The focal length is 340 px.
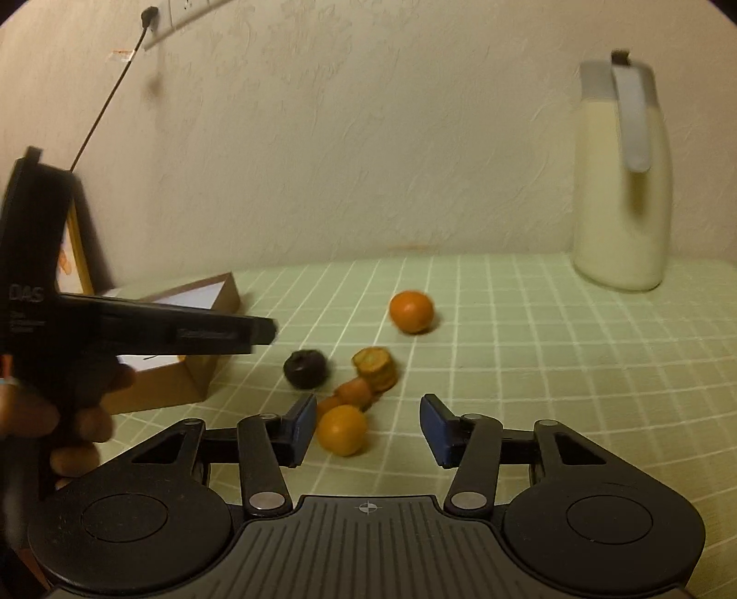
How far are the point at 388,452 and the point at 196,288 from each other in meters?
0.374

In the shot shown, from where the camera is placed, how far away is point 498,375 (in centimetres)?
26.0

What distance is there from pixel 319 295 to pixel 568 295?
30.2 cm

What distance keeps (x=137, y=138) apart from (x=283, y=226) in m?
0.385

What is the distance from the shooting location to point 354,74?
392 mm

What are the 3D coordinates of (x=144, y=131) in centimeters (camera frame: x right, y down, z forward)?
(-43.5, -36.3, 49.2)

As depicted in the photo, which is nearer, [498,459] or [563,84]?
[498,459]

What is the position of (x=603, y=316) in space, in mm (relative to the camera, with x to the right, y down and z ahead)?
(238, -1, 291)

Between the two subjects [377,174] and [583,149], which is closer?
[583,149]

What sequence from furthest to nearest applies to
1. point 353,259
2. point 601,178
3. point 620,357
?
point 353,259 → point 601,178 → point 620,357

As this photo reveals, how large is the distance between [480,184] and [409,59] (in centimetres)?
20.2

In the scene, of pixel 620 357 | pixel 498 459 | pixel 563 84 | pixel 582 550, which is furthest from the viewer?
pixel 563 84

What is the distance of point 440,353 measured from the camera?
11.75 inches

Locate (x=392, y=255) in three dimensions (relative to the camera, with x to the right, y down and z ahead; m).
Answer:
(0.038, -0.096, 0.528)

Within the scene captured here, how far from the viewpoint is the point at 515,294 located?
0.360 metres

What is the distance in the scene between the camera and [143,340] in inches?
4.79

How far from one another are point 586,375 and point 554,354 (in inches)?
1.43

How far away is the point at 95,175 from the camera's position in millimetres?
567

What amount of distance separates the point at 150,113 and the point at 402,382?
65.3 centimetres

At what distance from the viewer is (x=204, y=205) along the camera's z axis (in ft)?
1.820

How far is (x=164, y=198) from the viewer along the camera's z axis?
56.4 centimetres

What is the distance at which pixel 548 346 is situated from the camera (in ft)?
0.903

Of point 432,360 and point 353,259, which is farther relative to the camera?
point 353,259
